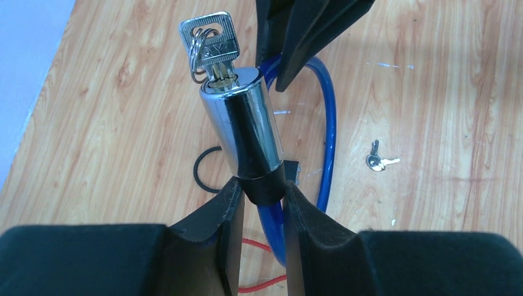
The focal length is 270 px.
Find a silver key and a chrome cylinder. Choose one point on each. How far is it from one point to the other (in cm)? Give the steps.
Silver key: at (211, 46), depth ≈ 8.7 cm
Chrome cylinder: at (237, 102), depth ≈ 9.2 cm
Difference in the image plane ≈ 1.9 cm
Depth difference = 9.2 - 8.7 = 0.5 cm
Distance = √(difference in the image plane² + depth difference²) = √(1.9² + 0.5²) = 2.0 cm
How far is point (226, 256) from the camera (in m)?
0.077
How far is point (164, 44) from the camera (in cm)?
40.9
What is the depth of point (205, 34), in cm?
8.4
